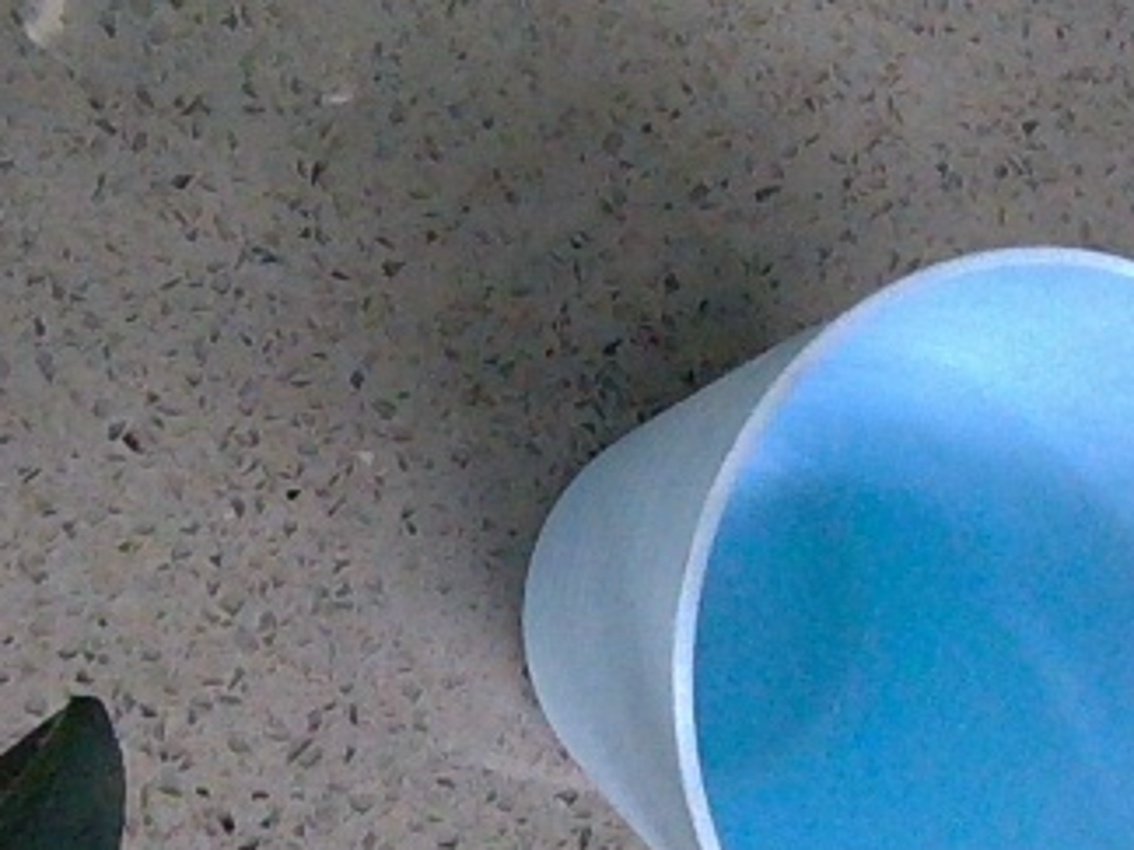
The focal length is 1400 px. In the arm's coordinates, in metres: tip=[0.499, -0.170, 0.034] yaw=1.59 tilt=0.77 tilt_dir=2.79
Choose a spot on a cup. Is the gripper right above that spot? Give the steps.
Cup: pixel (967, 743)
Spot straight below the gripper: (356, 737)
Gap right in the image ~ 0.068 m
Gap up in the image ~ 0.001 m
Image right, in the arm's axes = (cos(yaw), sin(yaw)) = (cos(1.59), sin(1.59)) = (-0.019, 1.000)
Image up, in the arm's axes = (-sin(yaw), cos(yaw)) = (-1.000, -0.019)
Move = gap right * image right + gap up * image up = 0.068 * (-0.019, 1.000) + 0.001 * (-1.000, -0.019) = (-0.002, 0.068) m
Goal = tip + move = (0.499, -0.170) + (-0.002, 0.068) = (0.497, -0.102) m
Distance to move = sqrt((-0.002)**2 + 0.068**2) = 0.068 m
Lined up (within 0.02 m)? 0.068 >= 0.02, so no
